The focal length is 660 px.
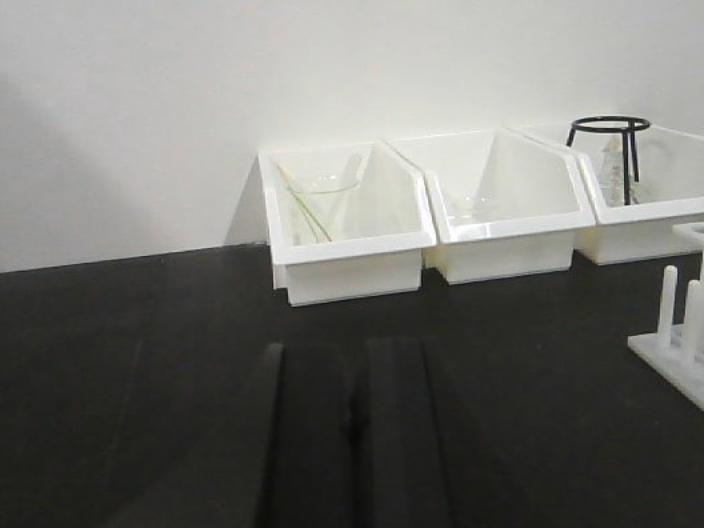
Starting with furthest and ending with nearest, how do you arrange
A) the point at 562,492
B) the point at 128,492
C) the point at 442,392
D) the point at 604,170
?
1. the point at 604,170
2. the point at 128,492
3. the point at 562,492
4. the point at 442,392

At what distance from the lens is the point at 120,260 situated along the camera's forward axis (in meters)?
0.79

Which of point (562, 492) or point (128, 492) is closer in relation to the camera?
point (562, 492)

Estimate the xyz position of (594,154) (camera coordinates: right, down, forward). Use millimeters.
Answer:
(267, -122, 725)

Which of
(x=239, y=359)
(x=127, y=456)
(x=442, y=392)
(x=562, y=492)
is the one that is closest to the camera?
(x=442, y=392)

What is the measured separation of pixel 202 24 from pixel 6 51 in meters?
0.21

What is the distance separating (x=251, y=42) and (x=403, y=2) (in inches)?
7.17

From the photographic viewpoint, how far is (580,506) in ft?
1.22

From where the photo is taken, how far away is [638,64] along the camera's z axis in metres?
0.83

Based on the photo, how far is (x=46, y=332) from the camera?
622mm

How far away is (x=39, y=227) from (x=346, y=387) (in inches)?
29.98

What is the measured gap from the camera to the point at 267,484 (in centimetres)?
7.9

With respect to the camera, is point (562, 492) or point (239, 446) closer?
point (239, 446)

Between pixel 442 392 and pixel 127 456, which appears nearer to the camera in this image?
pixel 442 392

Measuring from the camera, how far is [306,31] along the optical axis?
2.437 feet

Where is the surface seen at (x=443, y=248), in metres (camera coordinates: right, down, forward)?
(0.089, -0.015, 0.642)

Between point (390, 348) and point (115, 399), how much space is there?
0.45 meters

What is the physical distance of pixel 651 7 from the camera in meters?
0.81

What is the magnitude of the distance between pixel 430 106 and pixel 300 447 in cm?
75.3

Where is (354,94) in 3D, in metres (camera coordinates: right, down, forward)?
(0.002, -0.204, 0.780)

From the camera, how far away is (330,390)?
102 millimetres

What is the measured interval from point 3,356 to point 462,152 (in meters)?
0.55

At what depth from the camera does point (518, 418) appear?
0.45 metres
